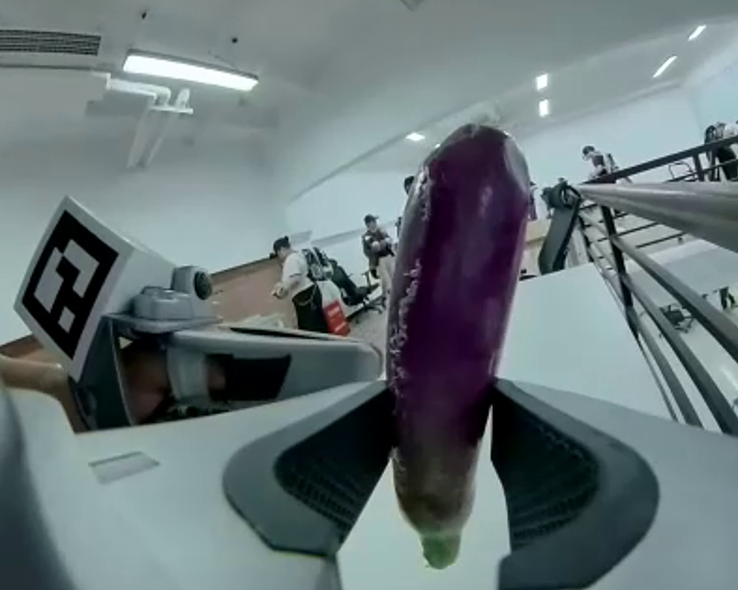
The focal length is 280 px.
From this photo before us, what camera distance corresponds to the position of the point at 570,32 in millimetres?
1665

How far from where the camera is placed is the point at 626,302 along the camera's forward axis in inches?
39.68

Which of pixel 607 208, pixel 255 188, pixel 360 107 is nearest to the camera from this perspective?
pixel 607 208

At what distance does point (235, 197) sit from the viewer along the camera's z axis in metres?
4.148

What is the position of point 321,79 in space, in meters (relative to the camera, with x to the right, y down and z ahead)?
(-0.838, -2.966, 3.389)

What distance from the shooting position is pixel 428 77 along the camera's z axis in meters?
2.708

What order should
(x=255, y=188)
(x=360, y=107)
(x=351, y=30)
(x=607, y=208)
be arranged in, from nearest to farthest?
1. (x=607, y=208)
2. (x=351, y=30)
3. (x=360, y=107)
4. (x=255, y=188)

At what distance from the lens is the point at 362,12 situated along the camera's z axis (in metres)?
2.339

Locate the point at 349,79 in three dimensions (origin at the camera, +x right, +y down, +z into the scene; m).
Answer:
(-0.412, -2.825, 3.193)

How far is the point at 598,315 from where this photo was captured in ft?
1.854

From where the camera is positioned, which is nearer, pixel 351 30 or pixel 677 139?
pixel 351 30

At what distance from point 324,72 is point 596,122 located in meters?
7.519

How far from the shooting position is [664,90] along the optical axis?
3683mm

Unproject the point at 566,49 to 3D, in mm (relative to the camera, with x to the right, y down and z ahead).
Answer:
(1948, -2589, 1790)

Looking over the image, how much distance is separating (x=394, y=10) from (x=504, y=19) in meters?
1.333

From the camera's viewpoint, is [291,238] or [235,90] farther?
[291,238]

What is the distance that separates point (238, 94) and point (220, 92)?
0.862ft

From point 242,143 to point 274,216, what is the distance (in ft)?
4.268

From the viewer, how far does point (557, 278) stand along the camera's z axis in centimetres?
91.4

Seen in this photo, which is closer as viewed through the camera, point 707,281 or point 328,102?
point 707,281

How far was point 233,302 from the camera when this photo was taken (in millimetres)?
3992

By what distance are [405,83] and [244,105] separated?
2.345 m

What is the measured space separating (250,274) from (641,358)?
4.385 meters
